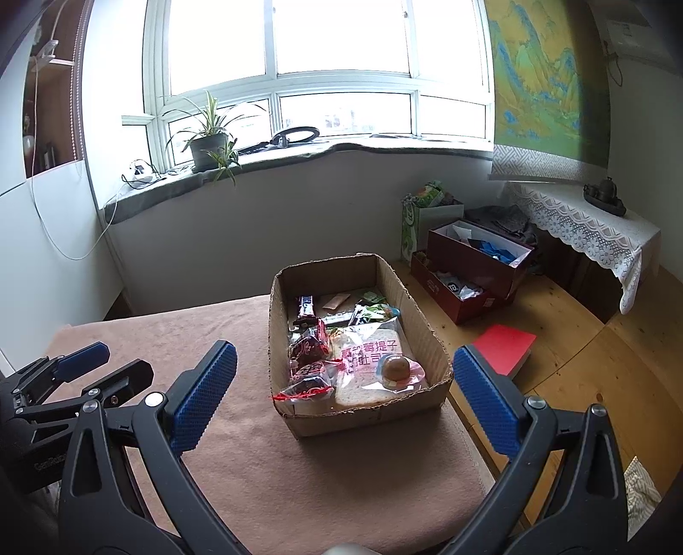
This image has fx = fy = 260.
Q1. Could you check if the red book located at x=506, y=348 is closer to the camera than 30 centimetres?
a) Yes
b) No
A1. b

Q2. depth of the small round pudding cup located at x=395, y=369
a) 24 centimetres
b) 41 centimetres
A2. a

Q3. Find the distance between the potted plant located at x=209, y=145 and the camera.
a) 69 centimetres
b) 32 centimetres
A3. a

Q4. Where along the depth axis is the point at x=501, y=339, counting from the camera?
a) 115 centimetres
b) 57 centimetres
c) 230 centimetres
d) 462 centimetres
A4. b

